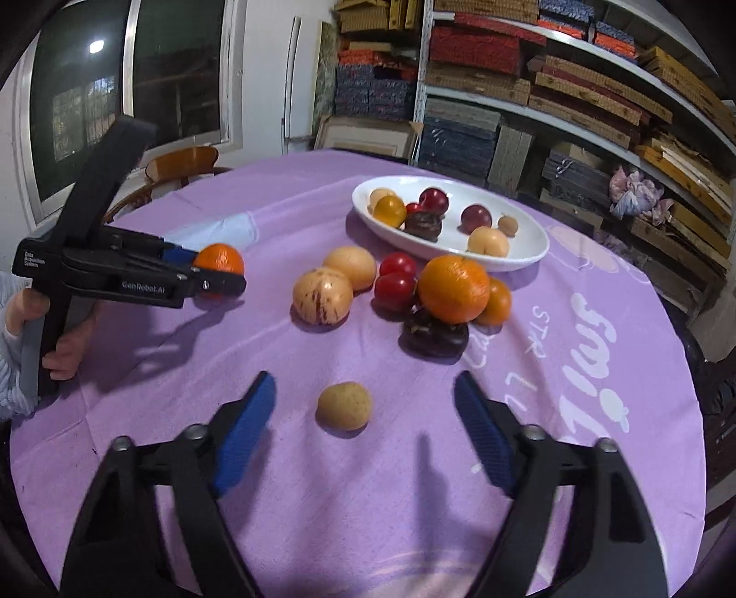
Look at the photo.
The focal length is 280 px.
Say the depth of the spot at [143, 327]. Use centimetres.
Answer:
Roughly 18.5 centimetres.
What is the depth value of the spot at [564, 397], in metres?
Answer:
0.160 metres from the camera.
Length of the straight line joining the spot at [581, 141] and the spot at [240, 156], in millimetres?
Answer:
roughly 1775 millimetres
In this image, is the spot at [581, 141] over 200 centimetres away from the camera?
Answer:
no
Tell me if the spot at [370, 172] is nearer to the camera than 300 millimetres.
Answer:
no
